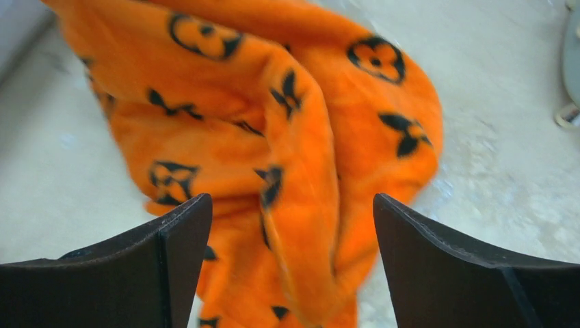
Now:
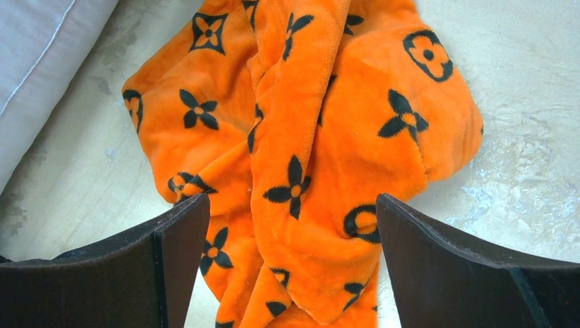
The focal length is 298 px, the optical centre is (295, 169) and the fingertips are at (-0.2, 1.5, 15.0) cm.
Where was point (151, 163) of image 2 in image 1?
[123, 150]
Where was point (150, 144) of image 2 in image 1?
[121, 129]
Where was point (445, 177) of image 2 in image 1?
[432, 174]
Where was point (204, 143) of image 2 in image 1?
[186, 131]
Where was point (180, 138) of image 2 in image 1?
[160, 125]
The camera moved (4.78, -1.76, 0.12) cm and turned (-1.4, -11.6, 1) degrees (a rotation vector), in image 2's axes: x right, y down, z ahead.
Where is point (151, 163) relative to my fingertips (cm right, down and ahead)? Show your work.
Match in image 1: (123, 150)
Lens distortion: small
Without the rotation = (123, 150) rotated by (1.4, 11.6, -1) degrees = (195, 147)
Parallax in x = 195 − 151 = 44 px
Pixels from centre = 195 − 295 = -100 px
Depth = (focal length × move right − pixels from centre × move ahead) / parallax = (298 × 4.78 − (-100) × 0.12) / 44 = (1424.44 − (-12)) / 44 = 1436.44 / 44 = 32.6 cm
Right of the camera = (x − centre x) × depth / focal length = (151 − 295) × 32.6 / 298 = -15.8 cm
Down from the camera = (y − centre y) × depth / focal length = (163 − 169) × 32.6 / 298 = -0.7 cm
From the fingertips = (right, down, depth) − fingertips = (-15.8, -0.7, 32.6) − (-0.2, 1.5, 15.0) = (-15.6, -2.2, 17.6) cm
Between the fingers? no
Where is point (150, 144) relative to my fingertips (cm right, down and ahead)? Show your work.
Match in image 1: (121, 129)
Lens distortion: small
Without the rotation = (121, 129) rotated by (1.4, 11.6, -1) degrees = (193, 128)
Parallax in x = 193 − 150 = 43 px
Pixels from centre = 193 − 295 = -102 px
Depth = (focal length × move right − pixels from centre × move ahead) / parallax = (298 × 4.78 − (-102) × 0.12) / 43 = (1424.44 − (-12.24)) / 43 = 1436.68 / 43 = 33.4 cm
Right of the camera ≈ -16.4 cm
Down from the camera ≈ -2.8 cm
From the fingertips = (right, down, depth) − fingertips = (-16.4, -2.8, 33.4) − (-0.2, 1.5, 15.0) = (-16.2, -4.3, 18.4) cm
Between the fingers? no
